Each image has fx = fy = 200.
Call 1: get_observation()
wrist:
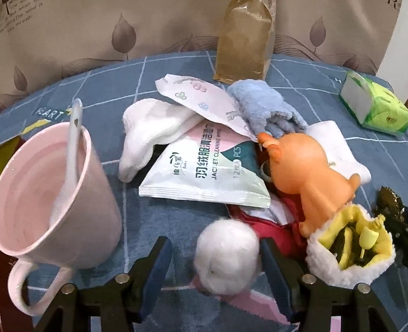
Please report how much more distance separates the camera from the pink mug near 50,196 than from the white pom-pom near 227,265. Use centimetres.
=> Something like 3.3 cm.
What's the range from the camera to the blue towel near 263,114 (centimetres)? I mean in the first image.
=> Around 14.4 cm.
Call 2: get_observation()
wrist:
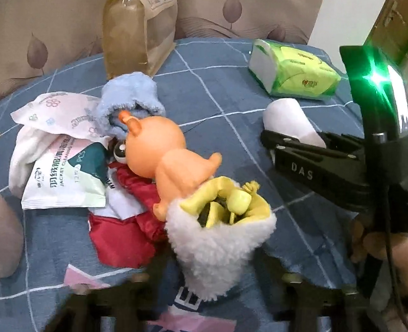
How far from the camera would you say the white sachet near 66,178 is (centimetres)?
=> I'd estimate 12.1 cm.
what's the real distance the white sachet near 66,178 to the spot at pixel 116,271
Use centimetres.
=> My estimate is 7.9 cm.
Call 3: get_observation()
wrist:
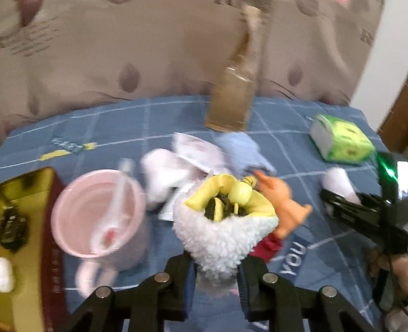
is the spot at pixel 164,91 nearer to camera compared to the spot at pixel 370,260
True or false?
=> False.
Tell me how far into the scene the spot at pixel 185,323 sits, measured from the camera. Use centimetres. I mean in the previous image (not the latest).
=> About 10.2 cm from the camera.
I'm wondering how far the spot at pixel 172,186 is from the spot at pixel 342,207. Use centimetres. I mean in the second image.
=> I get 10.3 cm.
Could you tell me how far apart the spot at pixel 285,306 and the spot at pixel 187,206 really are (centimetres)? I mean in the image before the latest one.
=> I'd say 7.1 cm.
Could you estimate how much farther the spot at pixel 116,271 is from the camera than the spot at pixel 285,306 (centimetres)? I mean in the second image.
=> by 6.1 cm
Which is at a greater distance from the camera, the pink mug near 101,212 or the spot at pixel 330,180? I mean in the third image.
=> Farther: the spot at pixel 330,180
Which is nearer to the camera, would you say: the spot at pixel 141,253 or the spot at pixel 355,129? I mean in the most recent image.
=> the spot at pixel 141,253
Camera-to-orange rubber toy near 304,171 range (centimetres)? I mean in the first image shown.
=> Estimated at 11.6 cm.
